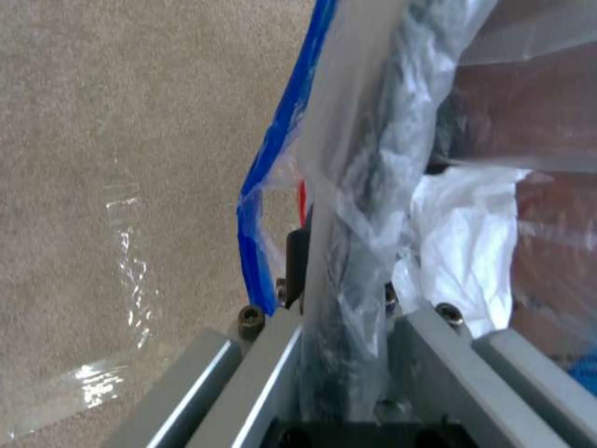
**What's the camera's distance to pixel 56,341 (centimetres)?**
Pixel 56,341 sits about 38.5 centimetres away.

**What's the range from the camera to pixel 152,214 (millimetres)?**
Maybe 416 millimetres.

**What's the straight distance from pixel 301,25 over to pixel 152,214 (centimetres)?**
Around 31.5 centimetres.

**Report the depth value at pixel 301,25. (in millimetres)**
Roughly 483 millimetres from the viewpoint.

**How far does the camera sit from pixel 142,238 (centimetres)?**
It's about 41.2 centimetres away.

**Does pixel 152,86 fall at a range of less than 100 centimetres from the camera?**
yes

